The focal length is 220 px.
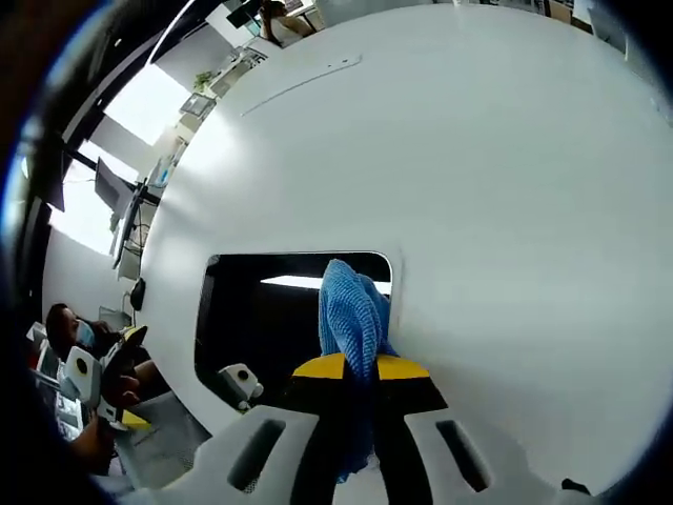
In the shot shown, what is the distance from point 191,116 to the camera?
2.363 metres

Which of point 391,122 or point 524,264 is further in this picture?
point 391,122

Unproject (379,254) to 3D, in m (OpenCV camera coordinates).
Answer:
(0.020, -0.001, 0.143)

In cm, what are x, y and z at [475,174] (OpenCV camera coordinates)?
(9.2, -5.9, 13.3)

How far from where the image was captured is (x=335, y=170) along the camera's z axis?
18.9 cm

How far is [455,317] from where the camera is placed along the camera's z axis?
4.49 inches

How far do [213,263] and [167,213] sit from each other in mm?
398

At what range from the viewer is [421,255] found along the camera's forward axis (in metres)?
0.134

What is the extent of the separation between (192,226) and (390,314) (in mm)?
346

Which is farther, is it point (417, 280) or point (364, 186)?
point (364, 186)

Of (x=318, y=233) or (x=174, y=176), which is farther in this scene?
(x=174, y=176)

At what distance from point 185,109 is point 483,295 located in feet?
12.767

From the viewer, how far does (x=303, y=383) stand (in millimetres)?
73

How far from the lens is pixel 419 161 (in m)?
0.156

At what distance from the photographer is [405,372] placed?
81mm

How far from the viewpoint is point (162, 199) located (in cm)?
53.7

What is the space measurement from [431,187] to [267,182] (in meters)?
0.179

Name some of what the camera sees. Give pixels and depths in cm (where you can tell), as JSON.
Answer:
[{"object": "dark mirror", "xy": [263, 316]}, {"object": "blue cleaning cloth", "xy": [349, 310], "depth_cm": 10.1}, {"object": "white tabletop", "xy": [473, 158], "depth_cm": 13.7}]
